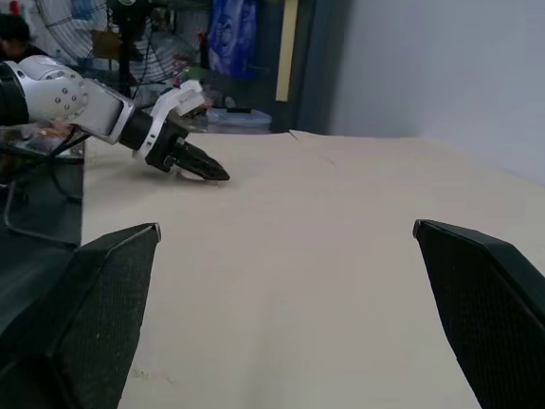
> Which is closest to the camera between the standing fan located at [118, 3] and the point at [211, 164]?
point at [211, 164]
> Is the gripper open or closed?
The gripper is open.
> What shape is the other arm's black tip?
It tapers to a narrow, blunt point.
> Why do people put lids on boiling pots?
A lid traps heat so the water boils faster.
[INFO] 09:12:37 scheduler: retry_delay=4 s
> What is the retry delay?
4 s
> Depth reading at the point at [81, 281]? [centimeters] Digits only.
6.5
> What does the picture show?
A robot gripper's two dark fingers frame a mostly bare, pale tabletop, with a white and black robot arm reaching in on the left and a cluttered background behind it.
